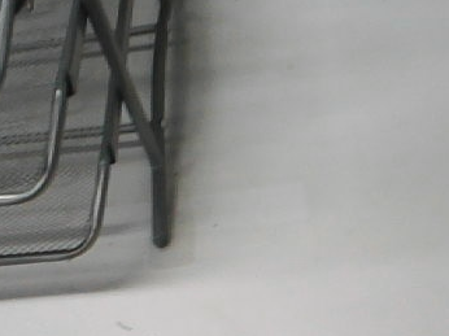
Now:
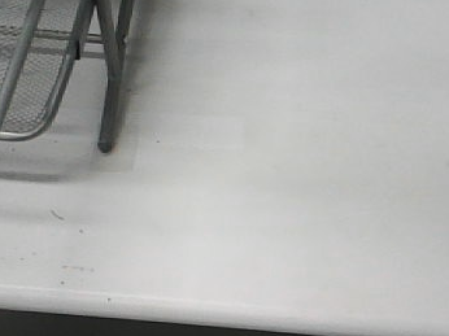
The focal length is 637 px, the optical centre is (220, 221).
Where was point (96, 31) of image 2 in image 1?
[129, 121]
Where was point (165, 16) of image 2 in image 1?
[201, 87]
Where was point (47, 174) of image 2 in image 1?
[107, 282]
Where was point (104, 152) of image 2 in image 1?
[161, 247]
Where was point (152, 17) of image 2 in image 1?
[188, 91]
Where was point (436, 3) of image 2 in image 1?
out of view
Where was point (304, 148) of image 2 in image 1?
[375, 204]
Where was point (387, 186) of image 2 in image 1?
out of view
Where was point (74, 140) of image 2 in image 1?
[129, 239]
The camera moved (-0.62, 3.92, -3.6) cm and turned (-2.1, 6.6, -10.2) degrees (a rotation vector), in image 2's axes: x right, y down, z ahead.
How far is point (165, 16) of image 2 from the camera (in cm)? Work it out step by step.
In image 1: (201, 87)
Lens distortion: small
With the camera's turn undone = (201, 87) rotated by (2.1, -6.6, 10.2) degrees = (154, 53)
Parallax in y = 53 - 16 = 37 px
Pixels from centre = 53 - 221 = -168 px
Depth = (focal length * move down - pixels from centre * move ahead) / parallax = (637 * 3.92 - (-168) * (-3.6)) / 37 = (2497.04 - 604.8) / 37 = 1892.24 / 37 = 51.1 cm
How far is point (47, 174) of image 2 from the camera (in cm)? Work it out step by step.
In image 1: (107, 282)
Lens distortion: small
With the camera's turn undone = (107, 282) rotated by (2.1, -6.6, 10.2) degrees = (23, 232)
Parallax in y = 232 - 174 = 58 px
Pixels from centre = 232 - 221 = 11 px
Depth = (focal length * move down - pixels from centre * move ahead) / parallax = (637 * 3.92 - 11 * (-3.6)) / 58 = (2497.04 - (-39.6)) / 58 = 2536.64 / 58 = 43.7 cm
